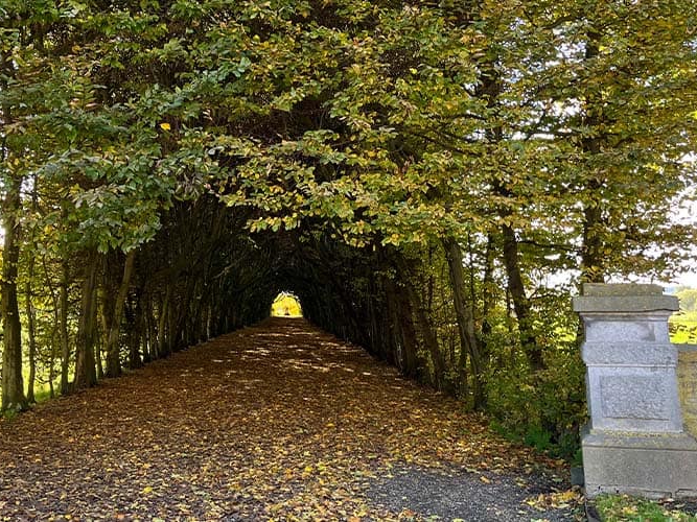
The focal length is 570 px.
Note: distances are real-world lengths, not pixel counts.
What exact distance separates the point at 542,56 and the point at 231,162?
18.8 ft

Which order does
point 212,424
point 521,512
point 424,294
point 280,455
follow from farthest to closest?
point 424,294, point 212,424, point 280,455, point 521,512

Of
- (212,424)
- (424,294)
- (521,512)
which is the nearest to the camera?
(521,512)

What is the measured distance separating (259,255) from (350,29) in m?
19.0

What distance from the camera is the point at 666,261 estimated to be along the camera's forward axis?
23.8 feet

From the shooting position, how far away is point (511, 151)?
6.66 meters

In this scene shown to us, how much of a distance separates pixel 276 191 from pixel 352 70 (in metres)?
1.67

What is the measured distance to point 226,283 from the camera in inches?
1158

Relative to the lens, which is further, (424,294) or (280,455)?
(424,294)

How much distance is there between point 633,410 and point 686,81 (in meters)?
3.89

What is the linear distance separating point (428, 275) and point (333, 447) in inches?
214

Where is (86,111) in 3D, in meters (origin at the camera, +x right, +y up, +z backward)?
(-2.93, 1.68, -6.05)

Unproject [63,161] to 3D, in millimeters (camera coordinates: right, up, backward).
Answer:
(-2818, 987, -5330)

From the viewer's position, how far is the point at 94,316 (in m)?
12.2

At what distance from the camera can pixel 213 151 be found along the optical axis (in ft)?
21.1

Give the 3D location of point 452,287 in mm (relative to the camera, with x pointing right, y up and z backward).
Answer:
(1731, -449, -9748)

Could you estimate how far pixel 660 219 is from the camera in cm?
728

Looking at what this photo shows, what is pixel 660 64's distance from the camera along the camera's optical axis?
694cm

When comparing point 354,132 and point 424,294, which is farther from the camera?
point 424,294

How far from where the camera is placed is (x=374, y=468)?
636 centimetres

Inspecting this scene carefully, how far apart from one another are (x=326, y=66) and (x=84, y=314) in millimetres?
7974

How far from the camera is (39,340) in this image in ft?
45.7
